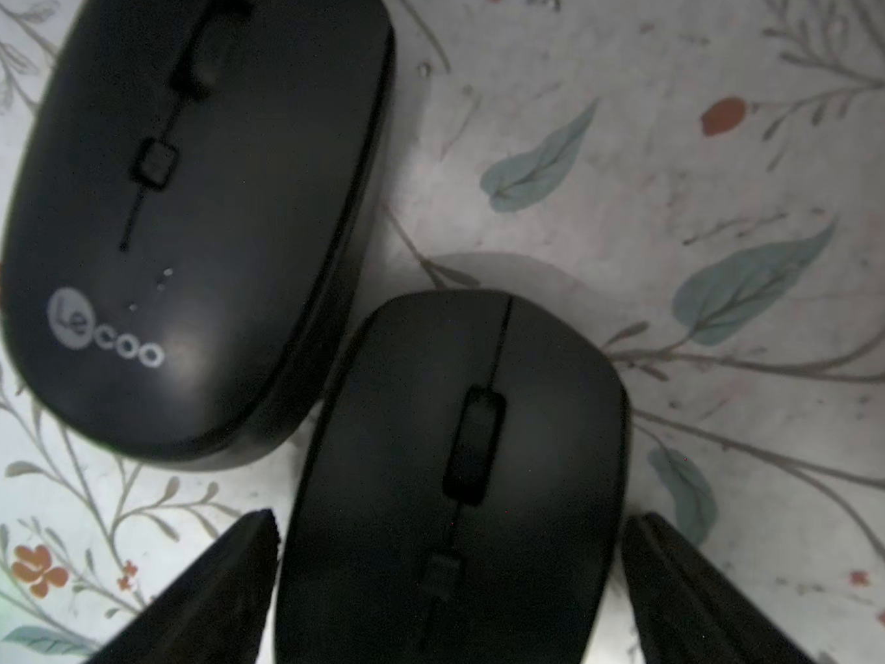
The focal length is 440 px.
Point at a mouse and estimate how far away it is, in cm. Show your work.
Pixel: (450, 547)
Edges: (302, 475), (620, 520)
Size in the image = sqrt((620 - 302)^2 + (520 - 475)^2) = 321 px
Actual size: about 5.6 cm
Distance from the camera = focal length * actual size / size in the image = 440 * 5.6 / 321 = 7.7 cm
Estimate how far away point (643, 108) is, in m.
0.082
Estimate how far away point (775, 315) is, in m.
0.085
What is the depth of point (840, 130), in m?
0.079
